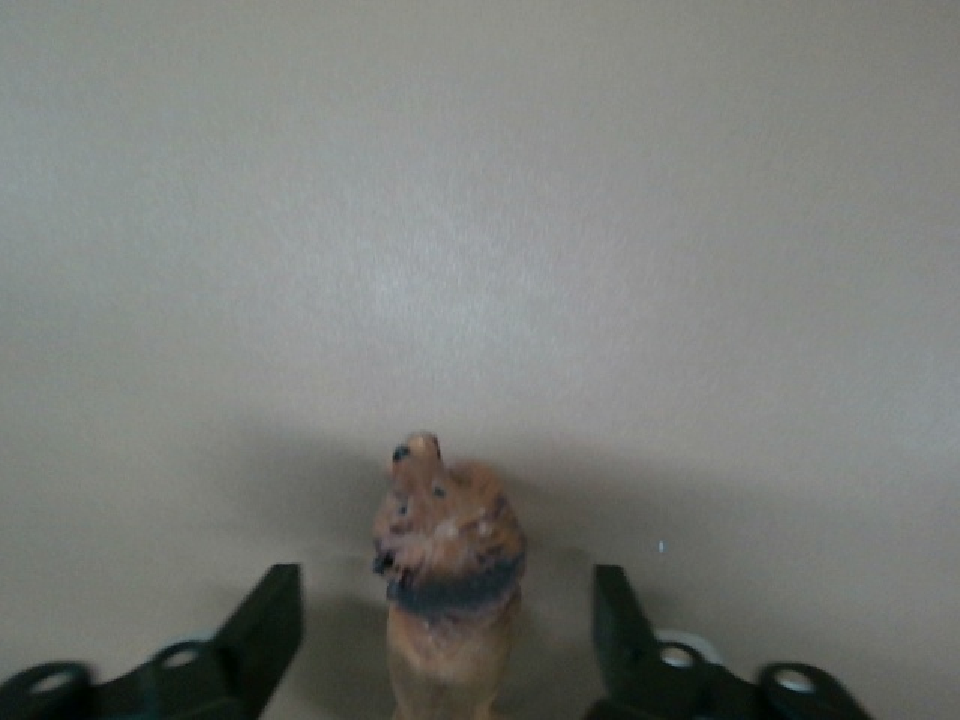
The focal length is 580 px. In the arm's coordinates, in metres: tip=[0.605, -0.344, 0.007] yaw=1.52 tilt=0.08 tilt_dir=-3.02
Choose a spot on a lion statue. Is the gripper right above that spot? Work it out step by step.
Lion statue: pixel (449, 576)
Going straight down, the gripper lands at: (448, 586)
Error right in the image ~ 0.004 m
Error up in the image ~ 0.020 m
Image right, in the arm's axes = (cos(yaw), sin(yaw)) = (cos(1.52), sin(1.52)) = (0.051, 0.999)
Image up, in the arm's axes = (-sin(yaw), cos(yaw)) = (-0.999, 0.051)
Move = error right * image right + error up * image up = 0.004 * (0.051, 0.999) + 0.020 * (-0.999, 0.051) = (-0.020, 0.005) m
Target = tip + move = (0.605, -0.344) + (-0.020, 0.005) = (0.585, -0.339) m
Length of the move = sqrt((-0.020)**2 + 0.005**2) = 0.021 m
Lined up (within 0.02 m)? 0.021 >= 0.02, so no
